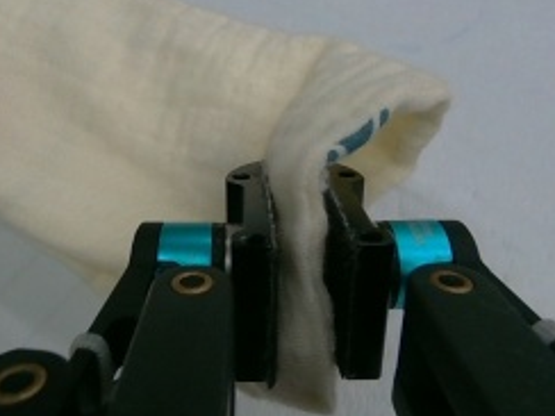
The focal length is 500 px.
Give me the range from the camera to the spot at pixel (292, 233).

~9.1 cm

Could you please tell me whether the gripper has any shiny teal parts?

Yes, there are shiny teal parts on both sides of the gripper.

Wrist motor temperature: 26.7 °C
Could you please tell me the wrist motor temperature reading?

The wrist motor temperature reading is 26.7 °C.

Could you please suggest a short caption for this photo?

Robot gripper pinching cream fabric

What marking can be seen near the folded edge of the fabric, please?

A blue printed mark

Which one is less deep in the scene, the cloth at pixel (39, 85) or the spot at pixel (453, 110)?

The cloth at pixel (39, 85)

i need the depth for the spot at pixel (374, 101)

~11.2 cm

